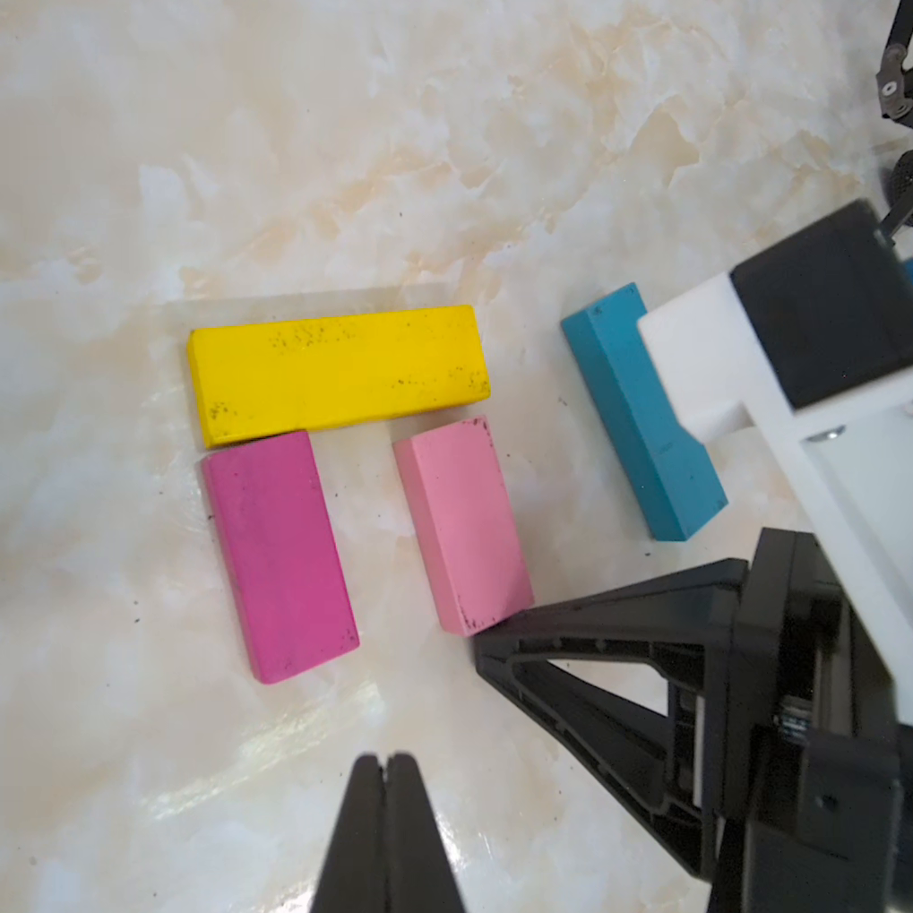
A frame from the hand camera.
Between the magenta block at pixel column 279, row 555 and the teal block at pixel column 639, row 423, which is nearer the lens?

The magenta block is in front.

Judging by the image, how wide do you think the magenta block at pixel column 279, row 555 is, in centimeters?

Probably around 3.0cm.

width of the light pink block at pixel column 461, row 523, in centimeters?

3.1cm, roughly.

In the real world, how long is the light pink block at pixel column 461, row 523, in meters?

I'd guess 0.059m.

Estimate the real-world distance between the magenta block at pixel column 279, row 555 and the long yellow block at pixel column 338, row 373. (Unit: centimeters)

Estimated: 5.1cm.

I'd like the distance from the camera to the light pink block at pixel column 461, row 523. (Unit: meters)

0.185m or so.

